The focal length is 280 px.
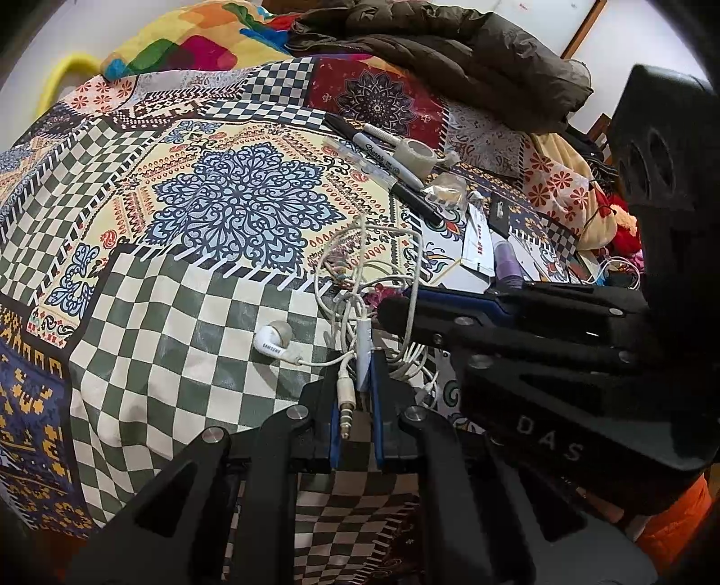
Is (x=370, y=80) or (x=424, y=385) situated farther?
(x=370, y=80)

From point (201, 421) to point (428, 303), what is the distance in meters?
0.110

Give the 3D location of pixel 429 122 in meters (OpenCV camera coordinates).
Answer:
(0.102, -0.248, 0.344)

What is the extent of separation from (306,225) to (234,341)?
8.5 centimetres

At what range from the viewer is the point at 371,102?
0.327 metres

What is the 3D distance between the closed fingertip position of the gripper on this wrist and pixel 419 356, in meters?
0.035

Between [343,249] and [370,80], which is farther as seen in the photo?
[370,80]

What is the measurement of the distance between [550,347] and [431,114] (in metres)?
0.392

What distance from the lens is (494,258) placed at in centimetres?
20.8

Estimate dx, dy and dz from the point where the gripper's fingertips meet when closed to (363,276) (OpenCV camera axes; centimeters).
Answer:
(0.2, -4.3, 3.0)

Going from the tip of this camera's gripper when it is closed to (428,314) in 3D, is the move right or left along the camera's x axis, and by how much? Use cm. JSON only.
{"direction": "right", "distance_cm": 2.8}

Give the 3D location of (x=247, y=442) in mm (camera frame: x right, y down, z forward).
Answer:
(-32, 43, 64)

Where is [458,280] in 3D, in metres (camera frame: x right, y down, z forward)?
(0.069, -0.007, 0.186)

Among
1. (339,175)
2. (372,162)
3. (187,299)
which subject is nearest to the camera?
(187,299)

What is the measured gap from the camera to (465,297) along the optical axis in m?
0.115

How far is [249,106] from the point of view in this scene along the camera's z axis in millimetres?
237

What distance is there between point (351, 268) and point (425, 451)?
0.115 metres

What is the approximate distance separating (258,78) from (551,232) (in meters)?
0.516

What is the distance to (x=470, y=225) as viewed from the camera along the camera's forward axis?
223 mm

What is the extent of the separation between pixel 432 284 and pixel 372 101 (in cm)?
30.7

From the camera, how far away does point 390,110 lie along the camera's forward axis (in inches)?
13.52

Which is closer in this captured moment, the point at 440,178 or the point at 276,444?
the point at 276,444

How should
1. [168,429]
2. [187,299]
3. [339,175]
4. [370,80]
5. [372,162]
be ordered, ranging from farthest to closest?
[370,80] > [372,162] > [339,175] > [187,299] > [168,429]

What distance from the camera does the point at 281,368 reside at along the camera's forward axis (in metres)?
0.118

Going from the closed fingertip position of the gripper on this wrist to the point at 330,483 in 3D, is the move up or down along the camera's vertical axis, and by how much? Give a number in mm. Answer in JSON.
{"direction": "down", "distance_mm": 50}

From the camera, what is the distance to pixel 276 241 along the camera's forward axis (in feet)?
0.506

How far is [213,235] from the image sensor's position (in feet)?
0.468
